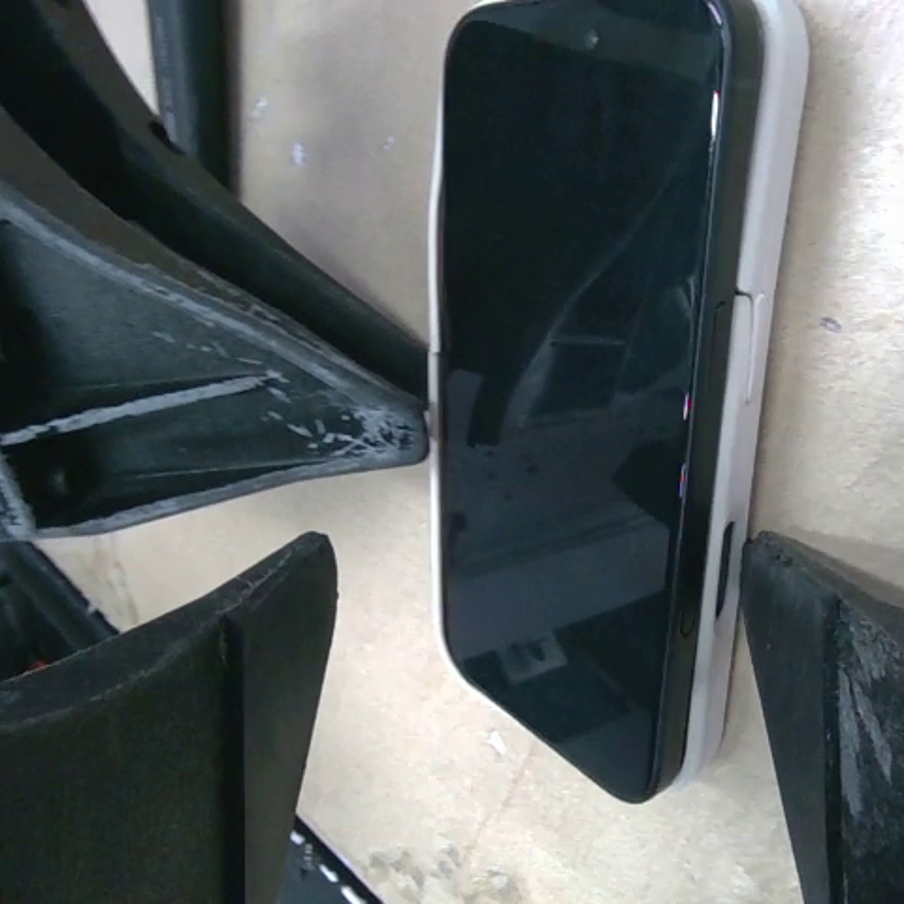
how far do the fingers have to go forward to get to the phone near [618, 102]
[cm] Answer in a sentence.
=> Along where the gripper points, the separation between its tips and the phone near [618, 102] is 4.2 cm.
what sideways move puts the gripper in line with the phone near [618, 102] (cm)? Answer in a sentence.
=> In the left-right direction, the phone near [618, 102] is displaced from the claw by 1.3 cm right.
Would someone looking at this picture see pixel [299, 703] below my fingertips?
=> Yes.
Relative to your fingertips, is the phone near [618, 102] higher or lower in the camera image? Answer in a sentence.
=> In the camera image, the phone near [618, 102] appears higher than the fingertips.
